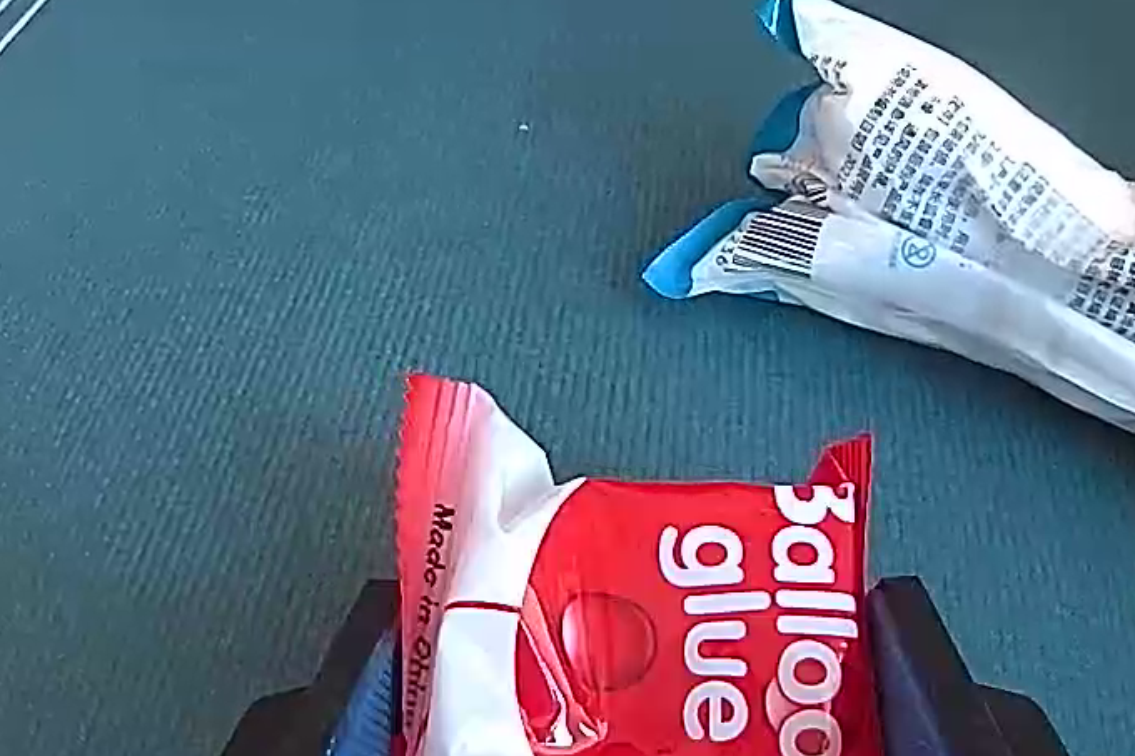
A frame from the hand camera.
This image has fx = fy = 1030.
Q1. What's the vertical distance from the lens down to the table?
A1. 0.14 m

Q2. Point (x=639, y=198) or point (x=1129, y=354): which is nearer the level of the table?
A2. Point (x=639, y=198)

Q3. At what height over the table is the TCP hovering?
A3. 0.02 m

